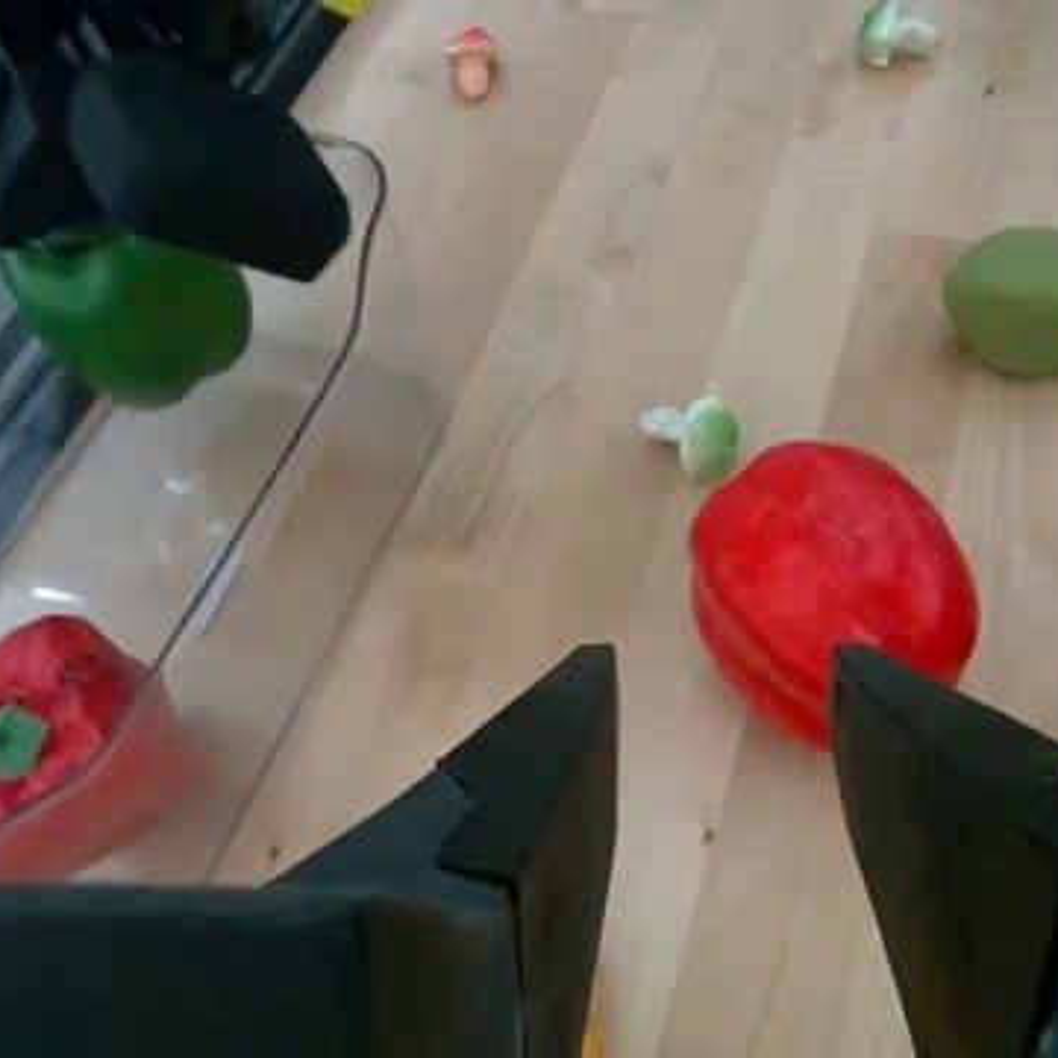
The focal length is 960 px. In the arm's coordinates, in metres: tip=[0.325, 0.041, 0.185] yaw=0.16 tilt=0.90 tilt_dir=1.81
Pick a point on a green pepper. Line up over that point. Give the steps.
Green pepper: at (133, 315)
Where the gripper would land: (739, 954)
Error right in the image ≈ -0.181 m
Error up in the image ≈ 0.175 m
Image right, in the arm's axes = (cos(yaw), sin(yaw)) = (cos(0.16), sin(0.16)) = (0.987, 0.159)
Image up, in the arm's axes = (-sin(yaw), cos(yaw)) = (-0.159, 0.987)
Move = error right × image right + error up × image up = -0.181 × (0.987, 0.159) + 0.175 × (-0.159, 0.987) = (-0.206, 0.144) m
Target = tip + move = (0.325, 0.041) + (-0.206, 0.144) = (0.119, 0.185) m
Length of the move = √((-0.206)² + 0.144²) = 0.251 m
Lined up to begin with (within 0.02 m)? 0.251 ≥ 0.02, so no
